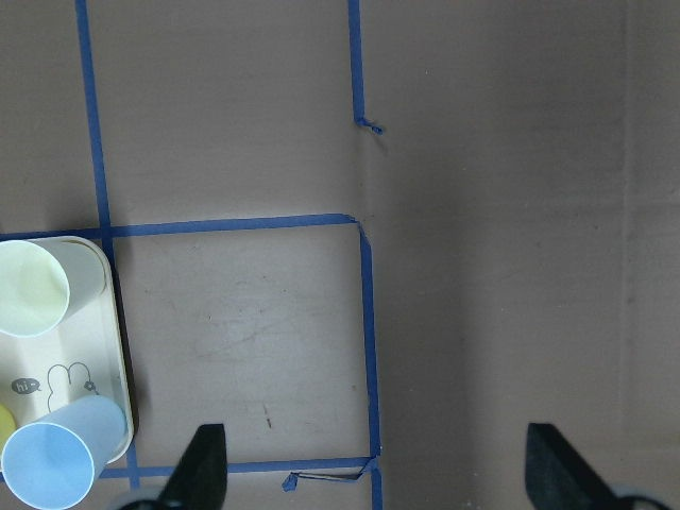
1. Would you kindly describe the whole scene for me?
The view looks down on a plain brownish-grey surface marked with lines of tape, some of which are coming loose. At the left edge, cups lie on their sides on a pale tray, while most of the rest of the surface is empty. Two dark gripper fingers reach in from the bottom of the picture.
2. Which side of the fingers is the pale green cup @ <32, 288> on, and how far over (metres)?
left 0.305
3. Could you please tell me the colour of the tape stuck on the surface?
Dark blue.
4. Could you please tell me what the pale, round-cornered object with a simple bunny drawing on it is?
It appears to be a tray.
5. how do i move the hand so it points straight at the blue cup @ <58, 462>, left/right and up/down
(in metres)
left 0.267, then down 0.156
